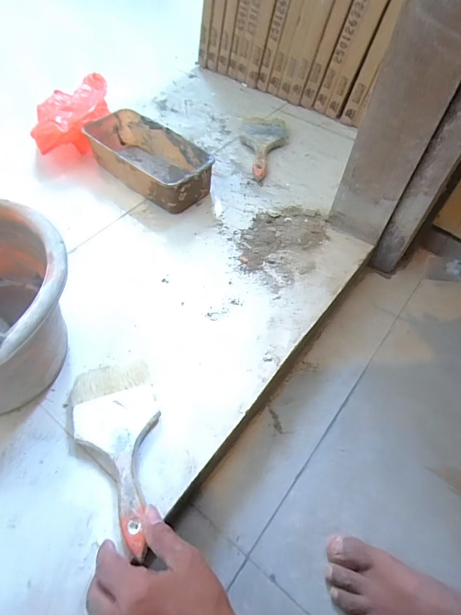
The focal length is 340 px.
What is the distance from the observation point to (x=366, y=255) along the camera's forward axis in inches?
22.63

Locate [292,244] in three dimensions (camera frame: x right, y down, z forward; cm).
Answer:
(10.6, -10.7, 58.5)

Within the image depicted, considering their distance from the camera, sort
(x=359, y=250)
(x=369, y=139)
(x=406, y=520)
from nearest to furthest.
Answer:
(x=406, y=520) → (x=369, y=139) → (x=359, y=250)

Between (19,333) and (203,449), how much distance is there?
0.23 m

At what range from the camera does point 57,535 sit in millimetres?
347

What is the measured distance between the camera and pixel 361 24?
67.3 cm

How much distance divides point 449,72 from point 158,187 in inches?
16.58

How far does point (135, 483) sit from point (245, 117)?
79.1 cm

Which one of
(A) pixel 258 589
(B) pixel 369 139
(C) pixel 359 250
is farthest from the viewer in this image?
(C) pixel 359 250

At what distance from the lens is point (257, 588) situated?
0.37 metres

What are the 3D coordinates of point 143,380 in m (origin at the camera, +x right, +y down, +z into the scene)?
(-0.108, 0.090, 0.424)

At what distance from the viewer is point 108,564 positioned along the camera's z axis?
0.28 meters

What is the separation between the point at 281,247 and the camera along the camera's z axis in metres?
0.58

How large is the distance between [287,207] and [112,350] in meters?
0.40

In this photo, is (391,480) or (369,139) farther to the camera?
(369,139)

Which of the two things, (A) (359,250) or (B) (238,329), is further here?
(A) (359,250)

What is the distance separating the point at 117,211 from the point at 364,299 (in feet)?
1.54

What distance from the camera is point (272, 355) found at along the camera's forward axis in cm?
46.9

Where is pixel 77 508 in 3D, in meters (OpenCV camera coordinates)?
(-0.162, 0.213, 0.362)

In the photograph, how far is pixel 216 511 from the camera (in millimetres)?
412

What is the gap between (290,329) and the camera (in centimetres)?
49.3

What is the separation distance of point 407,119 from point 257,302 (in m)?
0.31

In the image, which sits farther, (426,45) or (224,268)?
(224,268)
